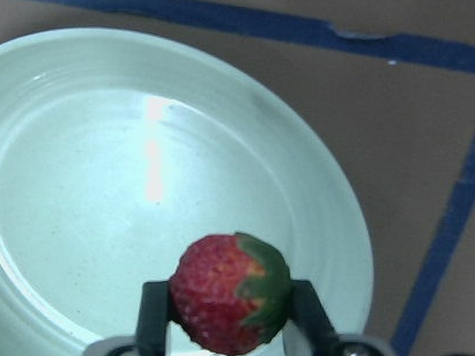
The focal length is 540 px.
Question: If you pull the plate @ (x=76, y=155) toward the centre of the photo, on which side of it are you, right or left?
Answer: right

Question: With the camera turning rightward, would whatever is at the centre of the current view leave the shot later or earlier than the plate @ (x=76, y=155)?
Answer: later

